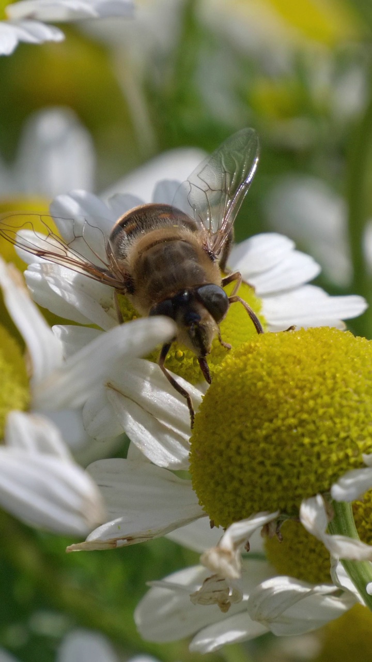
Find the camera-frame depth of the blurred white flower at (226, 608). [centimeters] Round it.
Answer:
9
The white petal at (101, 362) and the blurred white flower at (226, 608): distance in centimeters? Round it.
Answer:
2
